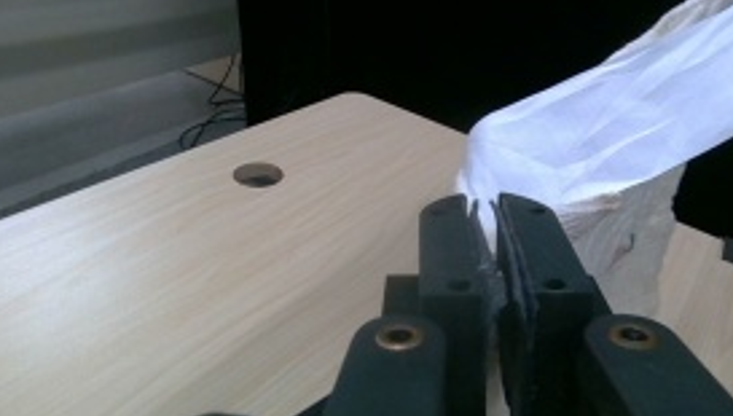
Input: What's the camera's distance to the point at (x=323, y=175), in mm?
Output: 615 millimetres
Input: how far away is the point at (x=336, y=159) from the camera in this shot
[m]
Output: 0.646 metres
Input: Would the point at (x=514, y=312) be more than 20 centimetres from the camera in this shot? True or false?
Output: false
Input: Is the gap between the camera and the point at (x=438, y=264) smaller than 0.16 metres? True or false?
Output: true
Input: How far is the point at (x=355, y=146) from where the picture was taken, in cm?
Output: 67.4 centimetres
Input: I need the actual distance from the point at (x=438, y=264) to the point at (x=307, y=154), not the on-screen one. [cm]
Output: 57.2 centimetres
